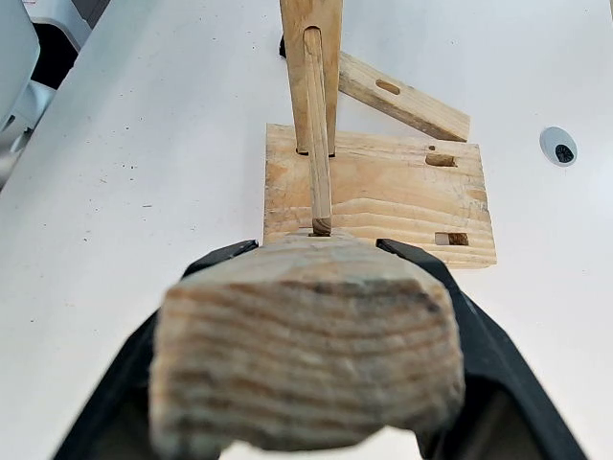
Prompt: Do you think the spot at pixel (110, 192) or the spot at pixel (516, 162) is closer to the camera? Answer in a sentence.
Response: Between the spot at pixel (110, 192) and the spot at pixel (516, 162), the one more in the foreground is the spot at pixel (110, 192).

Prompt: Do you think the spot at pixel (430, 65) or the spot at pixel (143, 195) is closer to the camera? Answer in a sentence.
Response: Between the spot at pixel (430, 65) and the spot at pixel (143, 195), the one more in the foreground is the spot at pixel (143, 195).

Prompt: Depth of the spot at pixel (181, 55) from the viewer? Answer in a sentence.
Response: The distance from the camera to the spot at pixel (181, 55) is 31.5 centimeters.

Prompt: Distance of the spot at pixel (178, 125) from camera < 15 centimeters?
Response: no

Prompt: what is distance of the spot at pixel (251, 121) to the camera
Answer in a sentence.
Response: The distance between the lens and the spot at pixel (251, 121) is 31.2 centimeters.

